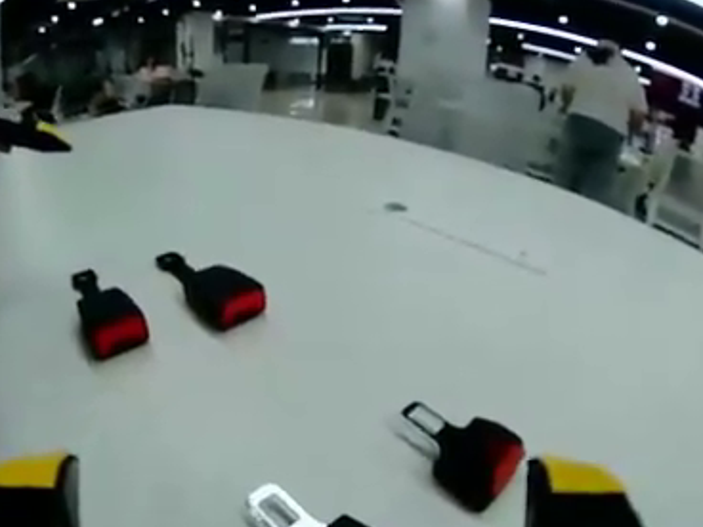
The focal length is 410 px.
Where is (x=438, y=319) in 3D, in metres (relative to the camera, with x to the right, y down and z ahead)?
(0.084, 0.052, 0.377)

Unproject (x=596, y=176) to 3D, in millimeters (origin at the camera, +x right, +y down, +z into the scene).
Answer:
(1617, -572, 2237)

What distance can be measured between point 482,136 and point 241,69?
3.474 feet

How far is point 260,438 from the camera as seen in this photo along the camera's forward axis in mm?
232

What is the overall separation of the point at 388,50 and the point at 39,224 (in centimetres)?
558.5

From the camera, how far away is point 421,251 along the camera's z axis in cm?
50.8

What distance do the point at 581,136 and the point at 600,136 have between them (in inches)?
6.43

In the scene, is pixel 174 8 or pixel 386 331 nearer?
pixel 386 331

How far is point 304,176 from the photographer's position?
2.430 ft

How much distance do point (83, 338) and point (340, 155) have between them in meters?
0.74

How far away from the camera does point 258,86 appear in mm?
1561

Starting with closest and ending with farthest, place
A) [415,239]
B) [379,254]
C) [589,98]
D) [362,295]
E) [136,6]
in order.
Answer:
1. [362,295]
2. [379,254]
3. [415,239]
4. [589,98]
5. [136,6]

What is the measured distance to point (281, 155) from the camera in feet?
2.89

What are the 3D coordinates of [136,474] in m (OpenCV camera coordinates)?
(-0.122, 0.125, 0.189)

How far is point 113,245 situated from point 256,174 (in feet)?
1.14

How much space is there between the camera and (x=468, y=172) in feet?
3.10

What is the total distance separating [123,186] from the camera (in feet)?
2.07

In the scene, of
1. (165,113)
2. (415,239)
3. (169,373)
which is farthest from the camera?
(165,113)

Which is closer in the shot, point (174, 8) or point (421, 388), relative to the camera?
point (421, 388)

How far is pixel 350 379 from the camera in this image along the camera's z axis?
29.3 cm

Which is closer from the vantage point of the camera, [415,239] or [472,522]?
[472,522]

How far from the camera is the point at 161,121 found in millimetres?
1289

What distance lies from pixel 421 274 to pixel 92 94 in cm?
571.2
